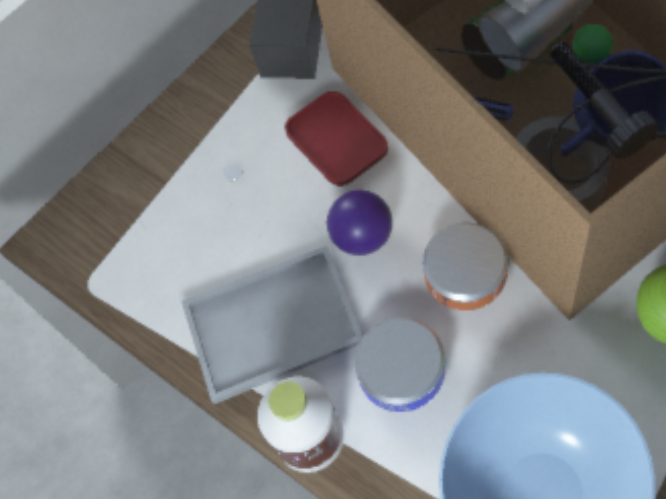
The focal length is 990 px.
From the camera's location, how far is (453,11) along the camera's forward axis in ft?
3.75

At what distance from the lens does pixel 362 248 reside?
3.249 feet

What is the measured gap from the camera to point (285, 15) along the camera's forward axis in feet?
3.59

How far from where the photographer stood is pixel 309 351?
994mm

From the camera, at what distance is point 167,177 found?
3.616 ft

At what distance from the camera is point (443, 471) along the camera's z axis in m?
0.86

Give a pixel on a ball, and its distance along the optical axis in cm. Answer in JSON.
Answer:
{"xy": [360, 222], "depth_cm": 97.7}

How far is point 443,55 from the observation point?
112.0 centimetres

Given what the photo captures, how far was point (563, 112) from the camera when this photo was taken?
106.8cm

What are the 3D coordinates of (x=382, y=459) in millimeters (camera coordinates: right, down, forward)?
(48, 194, 943)

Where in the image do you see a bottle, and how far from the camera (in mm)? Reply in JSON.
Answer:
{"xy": [301, 424], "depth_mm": 858}
